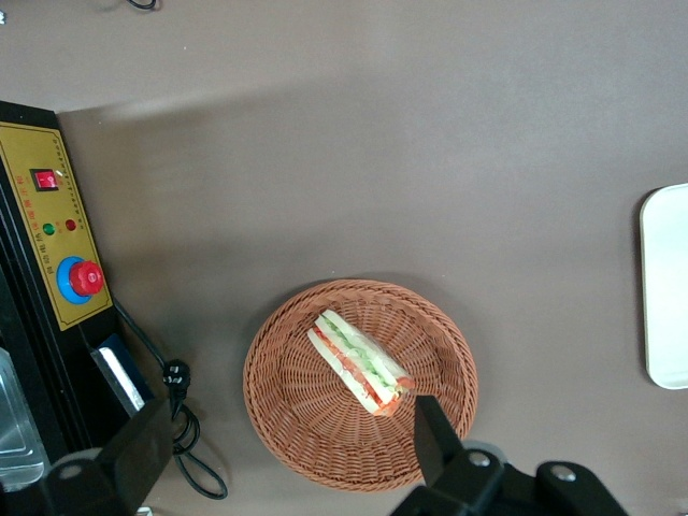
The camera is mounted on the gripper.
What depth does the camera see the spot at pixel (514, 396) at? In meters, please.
Roughly 0.567 meters.

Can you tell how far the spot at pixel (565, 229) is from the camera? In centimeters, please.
The spot at pixel (565, 229) sits about 51.5 centimeters away.

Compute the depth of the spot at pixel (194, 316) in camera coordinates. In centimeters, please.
Around 57.2 centimeters.

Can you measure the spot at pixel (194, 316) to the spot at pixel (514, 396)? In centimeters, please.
Estimated: 45.2 centimeters.

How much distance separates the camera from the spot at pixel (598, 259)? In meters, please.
Depth: 0.520 meters.

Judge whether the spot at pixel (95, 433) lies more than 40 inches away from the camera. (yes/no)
No.

